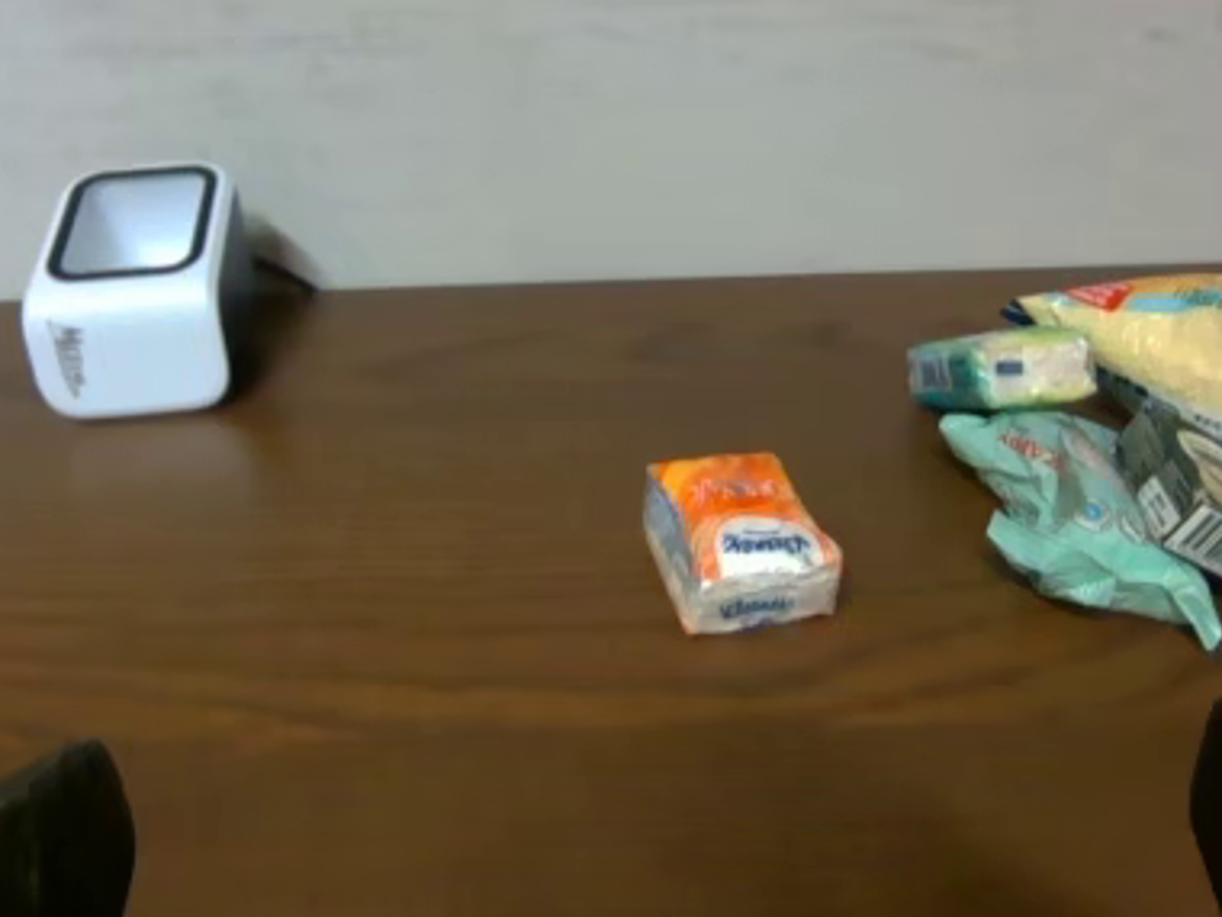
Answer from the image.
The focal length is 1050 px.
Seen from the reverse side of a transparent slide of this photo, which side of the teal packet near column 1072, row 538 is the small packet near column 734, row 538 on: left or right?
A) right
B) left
A
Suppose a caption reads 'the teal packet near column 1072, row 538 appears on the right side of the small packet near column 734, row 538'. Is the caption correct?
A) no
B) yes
B
